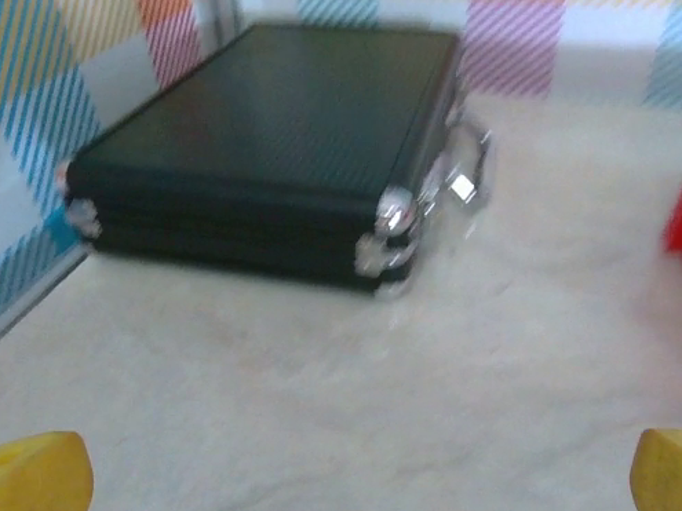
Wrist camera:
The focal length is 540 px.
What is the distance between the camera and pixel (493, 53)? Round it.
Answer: It's 0.53 meters away.
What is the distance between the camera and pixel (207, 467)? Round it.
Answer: It's 0.23 meters away.
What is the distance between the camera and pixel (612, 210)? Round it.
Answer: It's 0.36 meters away.
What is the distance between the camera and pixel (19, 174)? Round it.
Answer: It's 0.38 meters away.
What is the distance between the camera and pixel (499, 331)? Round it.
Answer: It's 0.28 meters away.
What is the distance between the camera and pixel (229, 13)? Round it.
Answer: It's 0.57 meters away.
